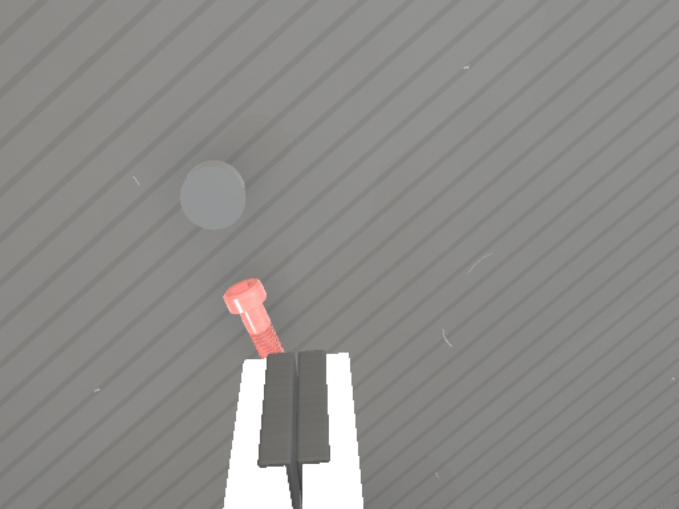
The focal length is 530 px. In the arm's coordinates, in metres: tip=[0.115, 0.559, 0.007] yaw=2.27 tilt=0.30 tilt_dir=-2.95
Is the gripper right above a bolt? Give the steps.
Bolt: pixel (253, 314)
Going straight down, the gripper lands at: (284, 313)
Error right in the image ≈ -0.010 m
Error up in the image ≈ 0.006 m
Image right, in the arm's axes = (cos(yaw), sin(yaw)) = (cos(2.27), sin(2.27)) = (-0.644, 0.765)
Image up, in the arm's axes = (-sin(yaw), cos(yaw)) = (-0.765, -0.644)
Move = error right × image right + error up × image up = -0.010 × (-0.644, 0.765) + 0.006 × (-0.765, -0.644) = (0.002, -0.012) m
New position = tip + move = (0.115, 0.559) + (0.002, -0.012) = (0.117, 0.547) m
Distance to move = √(0.002² + (-0.012)²) = 0.012 m
Lined up (within 0.02 m)? 0.012 < 0.02, so yes
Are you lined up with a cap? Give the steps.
Cap: pixel (212, 195)
Going straight down, the gripper lands at: (284, 313)
Error right in the image ≈ -0.017 m
Error up in the image ≈ 0.045 m
Image right, in the arm's axes = (cos(yaw), sin(yaw)) = (cos(2.27), sin(2.27)) = (-0.644, 0.765)
Image up, in the arm's axes = (-sin(yaw), cos(yaw)) = (-0.765, -0.644)
Move = error right × image right + error up × image up = -0.017 × (-0.644, 0.765) + 0.045 × (-0.765, -0.644) = (-0.023, -0.042) m
New position = tip + move = (0.115, 0.559) + (-0.023, -0.042) = (0.092, 0.517) m
Distance to move = √((-0.023)² + (-0.042)²) = 0.048 m
Lined up (within 0.02 m)? 0.048 ≥ 0.02, so no
